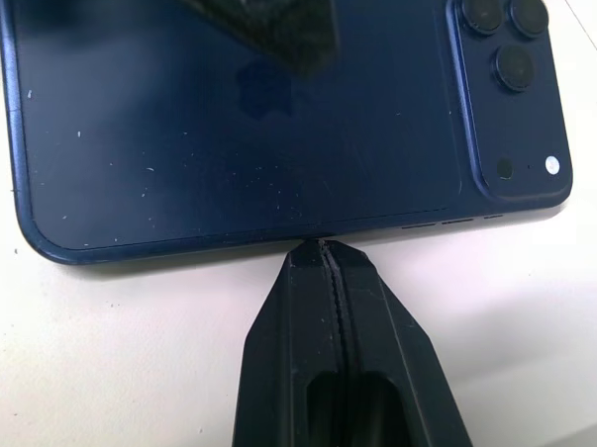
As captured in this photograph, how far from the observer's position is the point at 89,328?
88mm

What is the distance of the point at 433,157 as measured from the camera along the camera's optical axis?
0.108 metres

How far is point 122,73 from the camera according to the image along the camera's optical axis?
8.4 centimetres

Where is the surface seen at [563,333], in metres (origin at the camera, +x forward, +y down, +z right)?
(0.126, 0.036, 0.085)

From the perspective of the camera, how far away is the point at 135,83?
0.278ft

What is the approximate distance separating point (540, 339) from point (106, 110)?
0.138 m

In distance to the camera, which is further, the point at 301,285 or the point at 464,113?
the point at 464,113

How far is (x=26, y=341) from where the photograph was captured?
8.5cm

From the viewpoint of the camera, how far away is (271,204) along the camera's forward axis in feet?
0.297

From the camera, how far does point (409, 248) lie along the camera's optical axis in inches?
4.68

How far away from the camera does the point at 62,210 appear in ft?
0.256

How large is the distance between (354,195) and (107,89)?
61mm

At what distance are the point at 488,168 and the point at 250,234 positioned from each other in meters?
0.072

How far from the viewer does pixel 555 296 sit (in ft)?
0.427

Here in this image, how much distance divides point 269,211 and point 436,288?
0.060 m

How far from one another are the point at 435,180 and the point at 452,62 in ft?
0.119

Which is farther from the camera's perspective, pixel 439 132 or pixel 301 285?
pixel 439 132

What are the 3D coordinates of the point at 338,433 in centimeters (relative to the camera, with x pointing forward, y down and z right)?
(6.1, 3.3, 0.6)

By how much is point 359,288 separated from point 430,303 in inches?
2.12

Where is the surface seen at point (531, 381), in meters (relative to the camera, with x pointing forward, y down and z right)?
(0.118, 0.048, 0.070)

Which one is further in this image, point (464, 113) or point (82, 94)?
point (464, 113)
